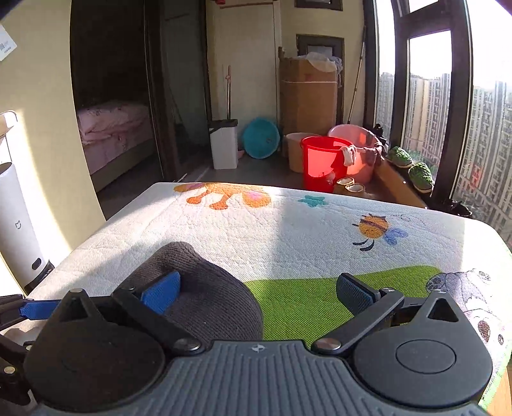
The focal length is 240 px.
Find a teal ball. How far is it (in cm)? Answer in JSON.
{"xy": [261, 138], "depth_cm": 200.2}
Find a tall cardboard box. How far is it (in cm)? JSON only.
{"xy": [307, 93], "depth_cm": 165.5}
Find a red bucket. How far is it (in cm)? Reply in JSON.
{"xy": [318, 158], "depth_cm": 132.2}
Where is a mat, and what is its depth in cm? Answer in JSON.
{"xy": [304, 224], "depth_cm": 29.1}
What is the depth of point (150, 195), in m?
0.394
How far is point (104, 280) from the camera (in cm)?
21.5
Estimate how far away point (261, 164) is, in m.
1.927
